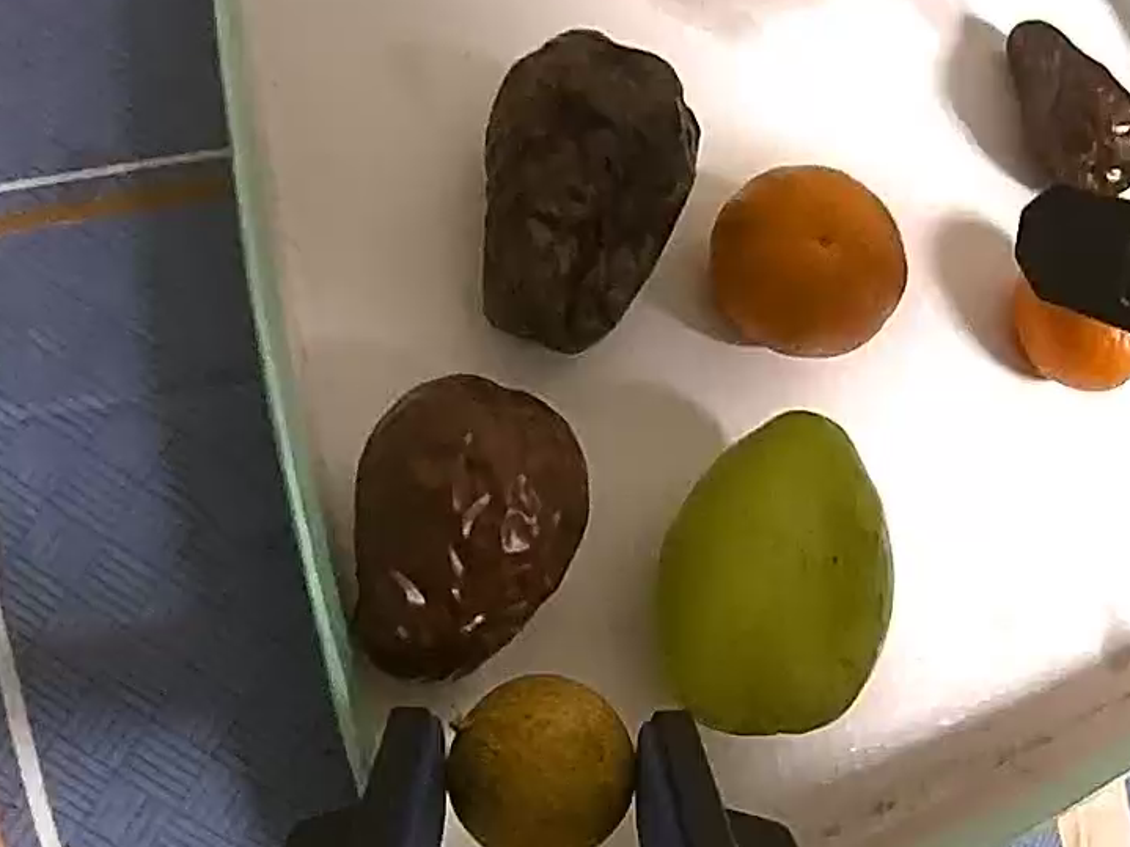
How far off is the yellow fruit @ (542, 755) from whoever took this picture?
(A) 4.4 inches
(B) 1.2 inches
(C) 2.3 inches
A
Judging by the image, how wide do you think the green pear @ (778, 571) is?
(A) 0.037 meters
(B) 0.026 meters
A
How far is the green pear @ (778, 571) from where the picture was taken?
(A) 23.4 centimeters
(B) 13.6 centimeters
B
